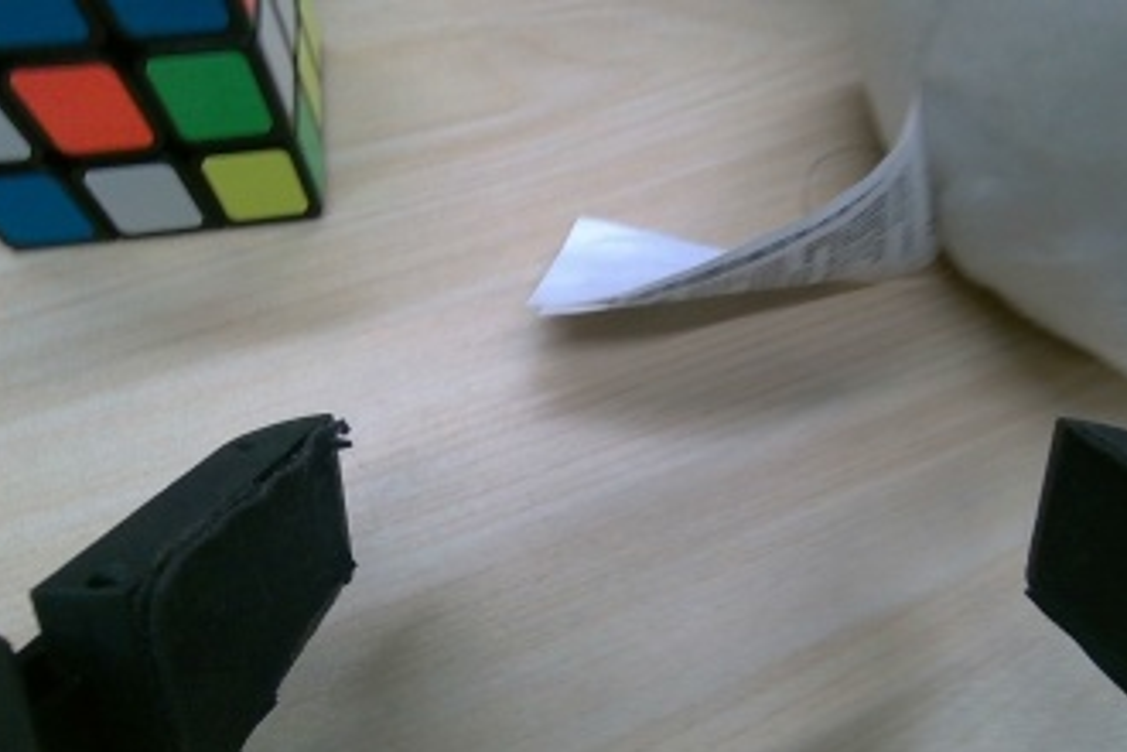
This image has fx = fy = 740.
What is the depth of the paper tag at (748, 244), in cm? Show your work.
Physical span ≈ 6.8 cm
Endpoints: (544, 313), (926, 185)
Apparent span = √((926 - 544)² + (313 - 185)²) = 403 px
Distance from the camera = focal length × physical span / apparent span = 740 × 6.8 / 403 = 12.5 cm
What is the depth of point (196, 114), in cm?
11.8
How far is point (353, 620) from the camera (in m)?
0.108
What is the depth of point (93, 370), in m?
0.124
